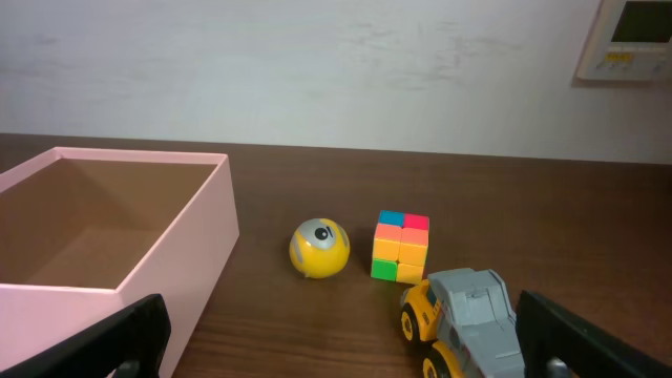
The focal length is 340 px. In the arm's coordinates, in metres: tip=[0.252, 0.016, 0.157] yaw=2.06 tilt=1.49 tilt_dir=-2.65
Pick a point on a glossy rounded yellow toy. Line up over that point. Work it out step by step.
Glossy rounded yellow toy: pixel (320, 242)
Going straight down, the gripper lands: below the image
Gap right in the image ~ -0.010 m
Gap up in the image ~ 0.177 m
Image right, in the arm's axes = (cos(yaw), sin(yaw)) = (cos(2.06), sin(2.06)) = (-0.470, 0.883)
Image up, in the arm's axes = (-sin(yaw), cos(yaw)) = (-0.883, -0.470)
Move = gap right * image right + gap up * image up = -0.010 * (-0.470, 0.883) + 0.177 * (-0.883, -0.470) = (-0.152, -0.092) m
Goal = tip + move = (0.252, 0.016) + (-0.152, -0.092) = (0.100, -0.076) m
Distance to move = sqrt((-0.152)**2 + (-0.092)**2) = 0.178 m
Lined up before moving (within 0.02 m)? 0.178 >= 0.02, so no
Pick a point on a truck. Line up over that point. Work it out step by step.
Truck: pixel (458, 315)
Going straight down, the gripper lands: below the image
Gap right in the image ~ 0.082 m
Gap up in the image ~ 0.084 m
Image right, in the arm's axes = (cos(yaw), sin(yaw)) = (cos(2.06), sin(2.06)) = (-0.470, 0.883)
Image up, in the arm's axes = (-sin(yaw), cos(yaw)) = (-0.883, -0.470)
Move = gap right * image right + gap up * image up = 0.082 * (-0.470, 0.883) + 0.084 * (-0.883, -0.470) = (-0.113, 0.033) m
Goal = tip + move = (0.252, 0.016) + (-0.113, 0.033) = (0.139, 0.049) m
Distance to move = sqrt((-0.113)**2 + 0.033**2) = 0.118 m
Lined up before moving (within 0.02 m)? 0.118 >= 0.02, so no
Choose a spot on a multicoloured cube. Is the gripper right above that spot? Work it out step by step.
Multicoloured cube: pixel (402, 229)
Going straight down, the gripper lands: below the image
Gap right in the image ~ 0.068 m
Gap up in the image ~ 0.200 m
Image right, in the arm's axes = (cos(yaw), sin(yaw)) = (cos(2.06), sin(2.06)) = (-0.470, 0.883)
Image up, in the arm's axes = (-sin(yaw), cos(yaw)) = (-0.883, -0.470)
Move = gap right * image right + gap up * image up = 0.068 * (-0.470, 0.883) + 0.200 * (-0.883, -0.470) = (-0.209, -0.034) m
Goal = tip + move = (0.252, 0.016) + (-0.209, -0.034) = (0.043, -0.018) m
Distance to move = sqrt((-0.209)**2 + (-0.034)**2) = 0.212 m
Lined up (within 0.02 m)? 0.212 >= 0.02, so no
